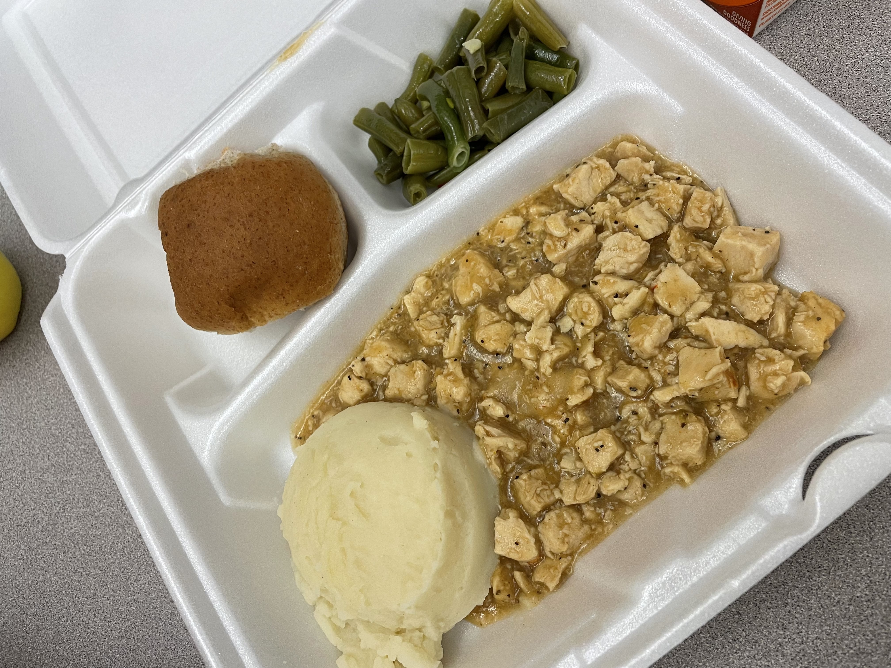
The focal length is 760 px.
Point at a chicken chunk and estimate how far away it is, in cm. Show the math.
Position in the image: (726, 333)
Endpoints: (687, 325), (768, 342)
Size in the image = √((768 − 687)² + (342 − 325)²) = 83 px
Physical size ≈ 2.4 cm
Distance = focal length × physical size / size in the image = 760 × 2.4 / 83 = 22.0 cm
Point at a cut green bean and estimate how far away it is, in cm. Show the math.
Position in the image: (446, 124)
Endpoints: (427, 81), (466, 165)
Size in the image = √((466 − 427)² + (165 − 81)²) = 93 px
Physical size ≈ 3.2 cm
Distance = focal length × physical size / size in the image = 760 × 3.2 / 93 = 26.2 cm
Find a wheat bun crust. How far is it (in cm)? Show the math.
Position in the image: (252, 241)
Endpoints: (174, 288), (334, 191)
Size in the image = √((334 − 174)² + (288 − 191)²) = 187 px
Physical size ≈ 6.1 cm
Distance = focal length × physical size / size in the image = 760 × 6.1 / 187 = 24.8 cm
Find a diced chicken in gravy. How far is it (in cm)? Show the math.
Position in the image: (592, 350)
Endpoints: (297, 443), (779, 239)
Size in the image = √((779 − 297)² + (443 − 239)²) = 523 px
Physical size ≈ 16.2 cm
Distance = focal length × physical size / size in the image = 760 × 16.2 / 523 = 23.5 cm
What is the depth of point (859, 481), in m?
0.19
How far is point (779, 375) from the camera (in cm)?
21.7
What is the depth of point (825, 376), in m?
0.22
